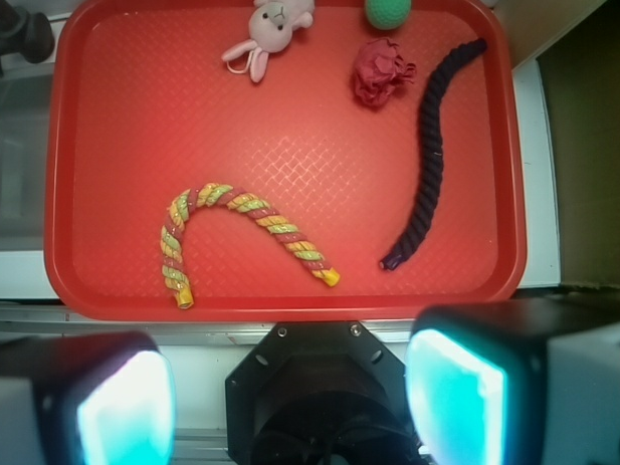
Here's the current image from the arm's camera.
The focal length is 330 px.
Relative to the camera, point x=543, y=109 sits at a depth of 0.32 m.
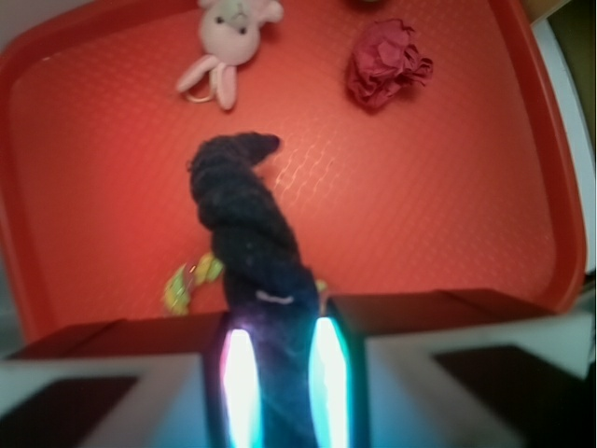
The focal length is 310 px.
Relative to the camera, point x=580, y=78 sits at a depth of 0.22 m.
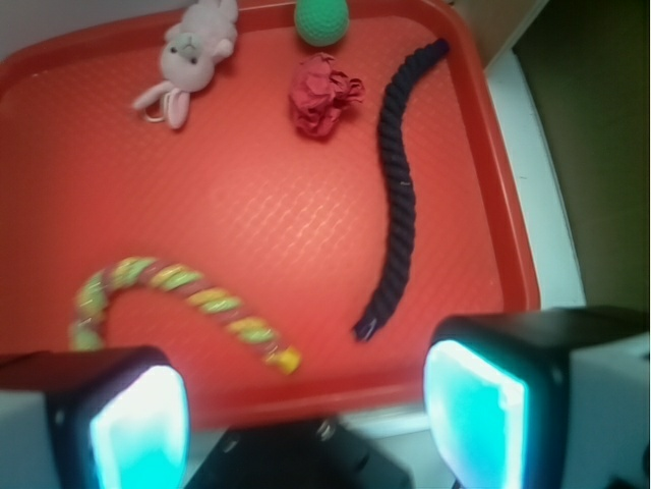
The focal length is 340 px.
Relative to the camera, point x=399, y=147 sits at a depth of 0.24 m.
